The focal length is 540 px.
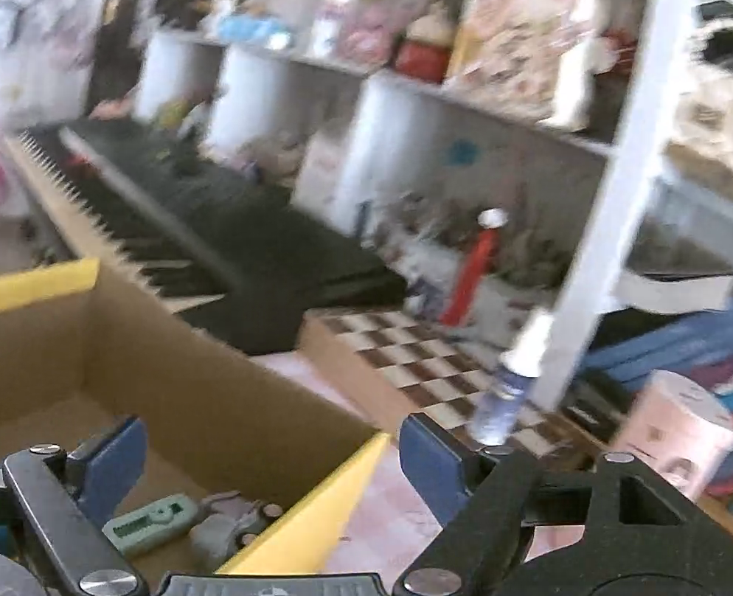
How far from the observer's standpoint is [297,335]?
0.569 m

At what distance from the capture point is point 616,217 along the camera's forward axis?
468 millimetres

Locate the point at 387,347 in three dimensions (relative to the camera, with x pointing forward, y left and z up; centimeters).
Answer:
(54.1, -2.1, -4.8)

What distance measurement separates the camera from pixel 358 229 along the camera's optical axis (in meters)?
0.846

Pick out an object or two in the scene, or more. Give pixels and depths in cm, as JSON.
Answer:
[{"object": "grey toy car", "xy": [228, 524], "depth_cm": 28.0}]

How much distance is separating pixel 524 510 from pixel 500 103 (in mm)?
518

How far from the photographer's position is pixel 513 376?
410mm

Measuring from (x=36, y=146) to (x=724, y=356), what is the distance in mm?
1179

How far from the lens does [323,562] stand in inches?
12.36

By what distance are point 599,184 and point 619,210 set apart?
0.318 m

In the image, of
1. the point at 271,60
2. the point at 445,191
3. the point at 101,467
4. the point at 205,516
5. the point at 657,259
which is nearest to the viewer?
the point at 101,467

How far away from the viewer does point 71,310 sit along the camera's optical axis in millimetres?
343

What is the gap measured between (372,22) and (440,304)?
0.421 m

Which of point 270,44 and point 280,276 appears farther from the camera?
point 270,44

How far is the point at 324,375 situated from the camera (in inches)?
21.06

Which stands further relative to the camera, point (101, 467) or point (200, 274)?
point (200, 274)

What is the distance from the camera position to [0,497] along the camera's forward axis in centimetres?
7.0

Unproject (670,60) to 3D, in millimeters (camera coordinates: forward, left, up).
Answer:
(411, -285, 207)
